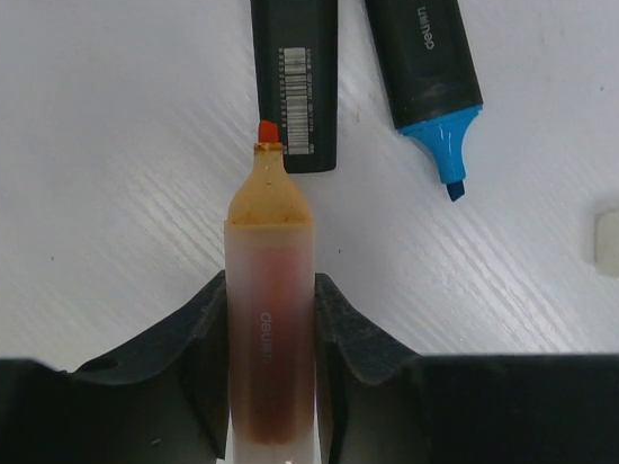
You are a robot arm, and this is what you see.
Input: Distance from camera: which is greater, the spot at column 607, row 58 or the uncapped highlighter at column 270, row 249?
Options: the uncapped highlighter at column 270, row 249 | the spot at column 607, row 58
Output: the spot at column 607, row 58
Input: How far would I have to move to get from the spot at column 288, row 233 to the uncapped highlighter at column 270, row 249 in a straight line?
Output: 0.6 centimeters.
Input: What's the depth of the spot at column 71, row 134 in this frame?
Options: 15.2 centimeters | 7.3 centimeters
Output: 15.2 centimeters
